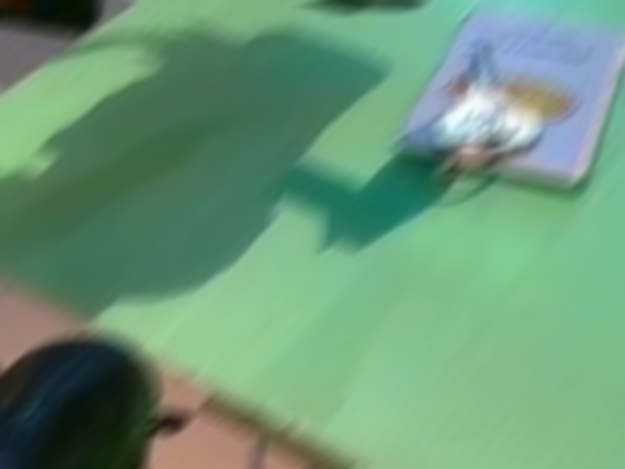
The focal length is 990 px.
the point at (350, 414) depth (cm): 20.8
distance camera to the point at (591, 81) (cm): 28.4
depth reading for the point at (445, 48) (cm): 31.0
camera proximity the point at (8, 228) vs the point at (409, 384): point at (409, 384)
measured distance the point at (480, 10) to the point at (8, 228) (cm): 15.8
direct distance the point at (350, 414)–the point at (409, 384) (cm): 1.4
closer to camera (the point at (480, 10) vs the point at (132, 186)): point at (132, 186)
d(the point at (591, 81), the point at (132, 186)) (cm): 13.1
